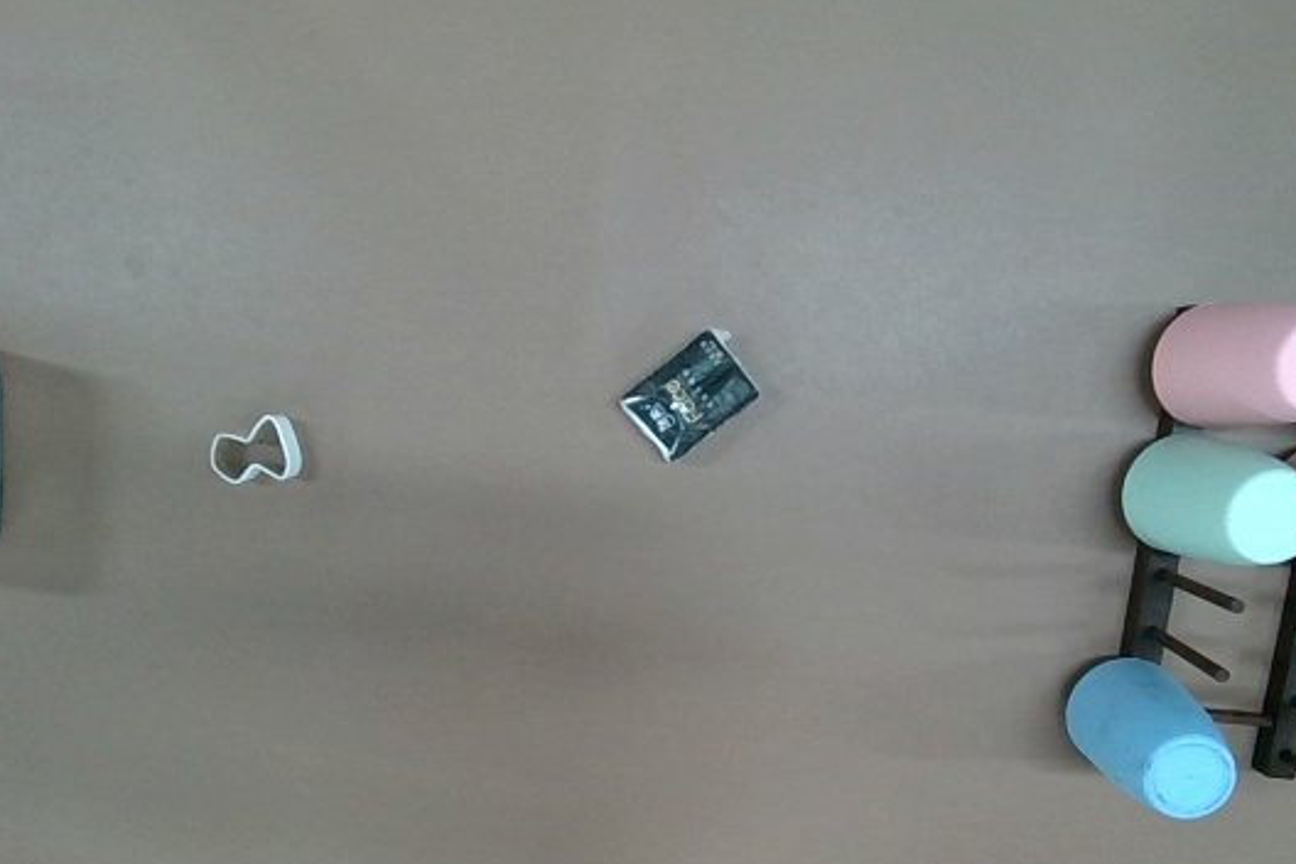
Looking at the picture, what's the actual width of the blue cylinder seen at (1135, 720)?
Answer: Approx. 2.7 inches.
Tell me how wide the black printed packet seen at (698, 389) is.
Answer: Approx. 2.0 inches.
Tell me the distance from the viewpoint to the black printed packet seen at (698, 389).
Answer: Approx. 24.3 inches.
Distance from the black printed packet seen at (698, 389) to the blue cylinder seen at (1135, 720)?
Answer: Approx. 13.3 inches.
Judging true size rather than image size, which is larger, the black printed packet seen at (698, 389) or the blue cylinder seen at (1135, 720)?
Answer: The blue cylinder.
